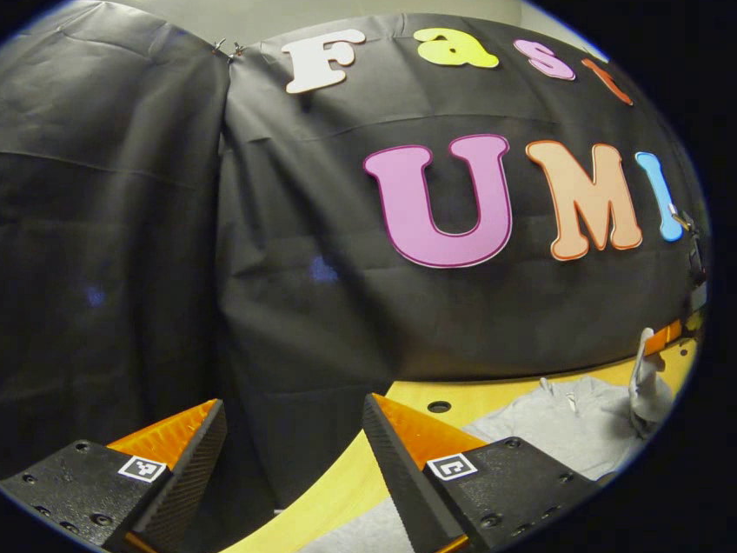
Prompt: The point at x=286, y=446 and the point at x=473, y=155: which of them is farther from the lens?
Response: the point at x=286, y=446

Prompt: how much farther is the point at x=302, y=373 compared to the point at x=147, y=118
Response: 0.313 m

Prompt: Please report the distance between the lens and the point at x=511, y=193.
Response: 0.532 m

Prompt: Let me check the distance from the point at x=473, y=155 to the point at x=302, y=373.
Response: 0.697 m

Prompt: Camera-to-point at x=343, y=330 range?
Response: 0.659 m

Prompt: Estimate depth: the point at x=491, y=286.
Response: 0.578 m

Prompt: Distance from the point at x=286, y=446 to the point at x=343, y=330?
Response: 0.434 m

